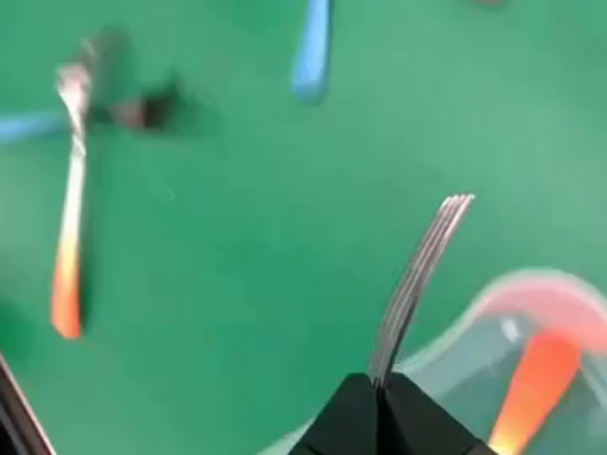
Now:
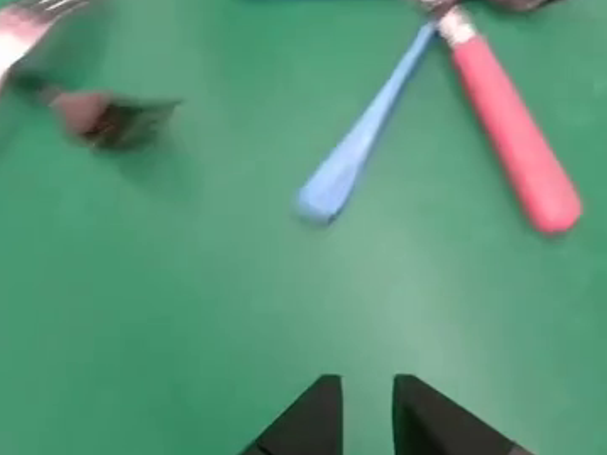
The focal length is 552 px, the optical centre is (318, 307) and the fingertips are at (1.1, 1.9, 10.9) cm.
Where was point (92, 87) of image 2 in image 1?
[132, 89]
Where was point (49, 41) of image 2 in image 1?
[101, 74]
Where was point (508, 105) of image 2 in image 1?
out of view
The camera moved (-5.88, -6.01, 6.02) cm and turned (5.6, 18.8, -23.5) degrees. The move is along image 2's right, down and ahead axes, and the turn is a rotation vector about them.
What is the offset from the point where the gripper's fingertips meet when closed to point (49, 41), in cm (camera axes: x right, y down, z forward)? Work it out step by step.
Same point in image 1: (101, 74)
Lens distortion: small
Corrected for the turn = (101, 74) rotated by (-5.6, -18.8, 23.5) degrees = (1, -13)
Parallax in y = -13 − 41 = -54 px
Pixels from centre = -13 − 307 = -320 px
Depth = (focal length × move down − pixels from centre × move ahead) ÷ parallax = (552 × (-6.01) − (-320) × 6.02) ÷ (-54) = (-3317.52 − (-1926.4)) ÷ (-54) = -1391.12 ÷ (-54) = 25.8 cm
Right of the camera ≈ -12.7 cm
Down from the camera ≈ -12.5 cm
From the fingertips = (right, down, depth) − fingertips = (-12.7, -12.5, 25.8) − (1.1, 1.9, 10.9) = (-13.8, -14.4, 14.9) cm
Between the fingers? no
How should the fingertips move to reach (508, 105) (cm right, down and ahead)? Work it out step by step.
Same point in image 1: out of view, so can't triangulate
Depth by eye ≈ 24.1 cm
Right of the camera = (x − centre x) × depth ÷ focal length = (508 − 318) × 24.1 ÷ 552 = 8.3 cm
Down from the camera = (y − centre y) × depth ÷ focal length = (105 − 307) × 24.1 ÷ 552 = -8.8 cm
From the fingertips = (right, down, depth) − fingertips = (8.3, -8.8, 24.1) − (1.1, 1.9, 10.9) = (7.2, -10.7, 13.2) cm
Between the fingers? no
